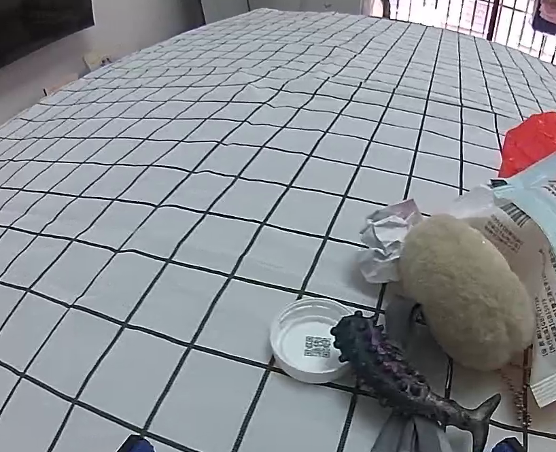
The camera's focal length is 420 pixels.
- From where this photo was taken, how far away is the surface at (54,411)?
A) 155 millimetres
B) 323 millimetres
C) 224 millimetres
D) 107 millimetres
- A
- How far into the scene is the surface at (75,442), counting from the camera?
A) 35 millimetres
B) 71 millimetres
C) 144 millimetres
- C
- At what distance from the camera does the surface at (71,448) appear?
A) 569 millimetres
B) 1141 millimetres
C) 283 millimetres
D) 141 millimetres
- D
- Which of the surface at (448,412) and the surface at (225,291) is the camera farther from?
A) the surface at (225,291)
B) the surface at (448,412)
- A
